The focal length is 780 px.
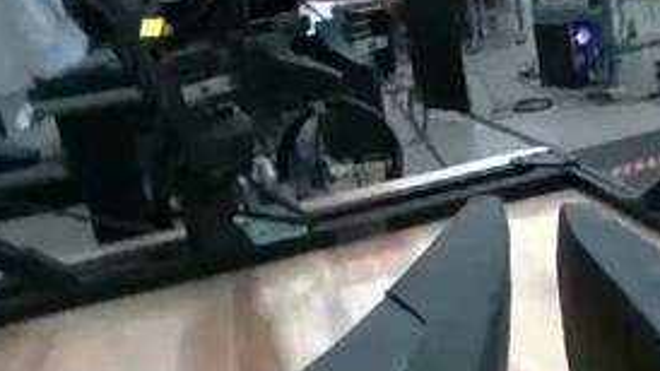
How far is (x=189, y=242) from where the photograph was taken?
0.799 metres

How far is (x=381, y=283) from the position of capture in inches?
26.88

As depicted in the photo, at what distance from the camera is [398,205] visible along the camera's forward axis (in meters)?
0.821

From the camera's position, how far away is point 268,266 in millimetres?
783

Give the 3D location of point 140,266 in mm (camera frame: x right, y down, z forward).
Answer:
(-172, 73, 788)

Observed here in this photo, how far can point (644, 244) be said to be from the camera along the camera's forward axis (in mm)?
86

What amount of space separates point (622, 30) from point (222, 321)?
452.1cm

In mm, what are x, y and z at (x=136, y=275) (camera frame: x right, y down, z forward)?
(-175, 81, 785)

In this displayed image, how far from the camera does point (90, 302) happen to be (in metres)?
0.785

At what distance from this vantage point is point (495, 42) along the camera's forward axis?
5.111 meters

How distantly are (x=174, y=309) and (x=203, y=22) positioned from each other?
0.838 ft

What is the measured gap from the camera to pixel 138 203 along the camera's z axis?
3.771 ft

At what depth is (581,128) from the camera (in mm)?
3880

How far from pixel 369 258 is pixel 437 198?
0.123 m

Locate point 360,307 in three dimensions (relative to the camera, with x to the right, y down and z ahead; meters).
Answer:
(0.027, 0.096, 0.645)
